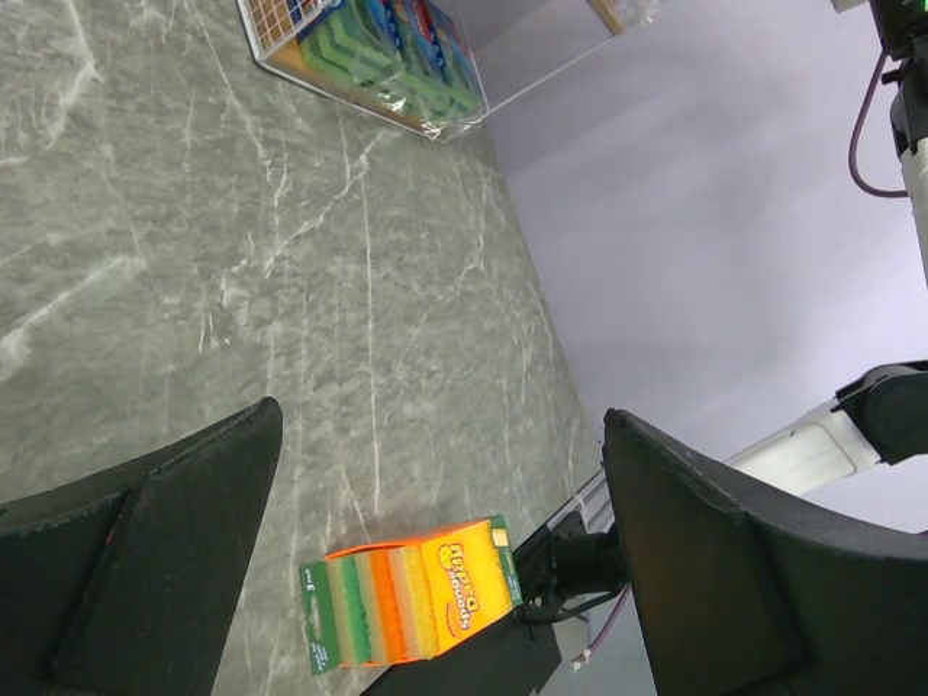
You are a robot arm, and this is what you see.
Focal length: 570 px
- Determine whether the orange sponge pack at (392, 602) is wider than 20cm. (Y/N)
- N.
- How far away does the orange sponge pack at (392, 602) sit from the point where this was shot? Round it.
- About 37cm.
